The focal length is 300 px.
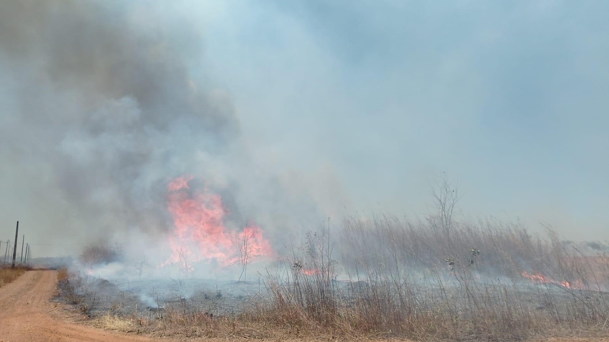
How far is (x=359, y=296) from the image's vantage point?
393 inches

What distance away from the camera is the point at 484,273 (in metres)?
13.5

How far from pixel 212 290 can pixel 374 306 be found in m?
10.5

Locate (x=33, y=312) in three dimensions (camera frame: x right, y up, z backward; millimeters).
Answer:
(-11644, -6109, -12914)

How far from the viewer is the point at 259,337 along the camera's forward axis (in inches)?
327

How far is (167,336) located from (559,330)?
411 inches

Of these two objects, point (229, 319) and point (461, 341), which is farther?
point (229, 319)

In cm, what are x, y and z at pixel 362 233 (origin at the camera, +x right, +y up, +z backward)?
(355, -381, -1844)

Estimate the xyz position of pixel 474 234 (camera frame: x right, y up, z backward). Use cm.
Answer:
(888, -332, -1570)

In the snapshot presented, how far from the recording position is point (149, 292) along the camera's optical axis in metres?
16.5

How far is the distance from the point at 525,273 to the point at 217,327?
40.3 feet

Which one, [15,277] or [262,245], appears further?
[15,277]

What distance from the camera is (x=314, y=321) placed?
8.88m

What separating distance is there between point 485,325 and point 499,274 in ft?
26.5

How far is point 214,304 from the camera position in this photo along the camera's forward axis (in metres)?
11.7

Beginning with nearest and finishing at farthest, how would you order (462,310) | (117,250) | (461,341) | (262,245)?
1. (461,341)
2. (462,310)
3. (262,245)
4. (117,250)

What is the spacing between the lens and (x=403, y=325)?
8.10 metres

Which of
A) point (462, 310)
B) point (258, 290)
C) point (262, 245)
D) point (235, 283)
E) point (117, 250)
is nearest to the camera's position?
point (462, 310)

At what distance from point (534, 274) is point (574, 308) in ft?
11.6

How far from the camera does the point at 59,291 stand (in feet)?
66.5

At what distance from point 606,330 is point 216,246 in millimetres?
23272

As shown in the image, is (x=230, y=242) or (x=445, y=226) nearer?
(x=445, y=226)

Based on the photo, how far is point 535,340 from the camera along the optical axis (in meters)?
7.10
